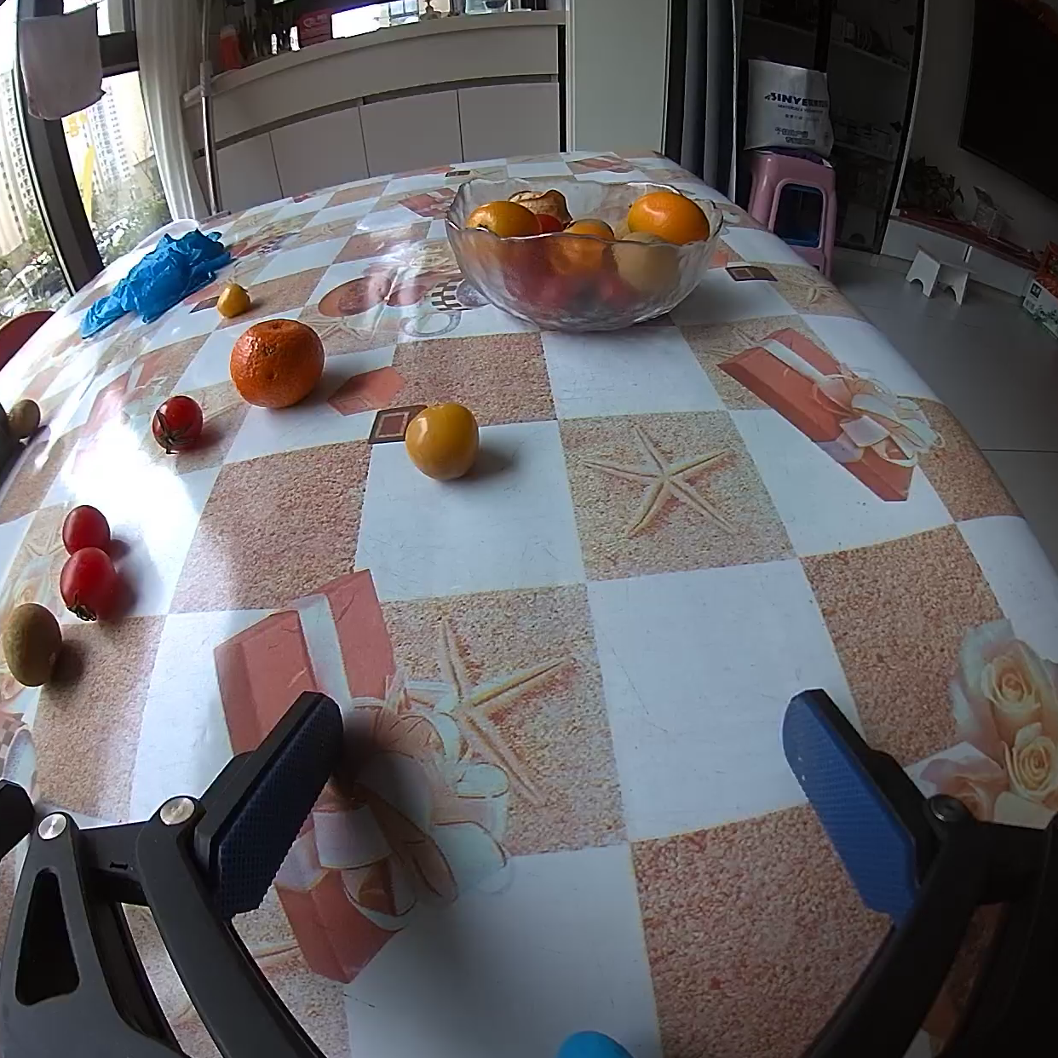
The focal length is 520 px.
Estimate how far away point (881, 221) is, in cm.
154.4
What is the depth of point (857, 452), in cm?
16.2
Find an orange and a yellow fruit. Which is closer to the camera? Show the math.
Orange: pixel (277, 363), depth ~ 16.5 cm
Yellow fruit: pixel (441, 440), depth ~ 14.4 cm
Compare the depths: 14.4 < 16.5
Closer to the camera: yellow fruit
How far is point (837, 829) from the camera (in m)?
0.076
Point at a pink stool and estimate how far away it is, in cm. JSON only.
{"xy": [795, 198], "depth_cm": 124.1}
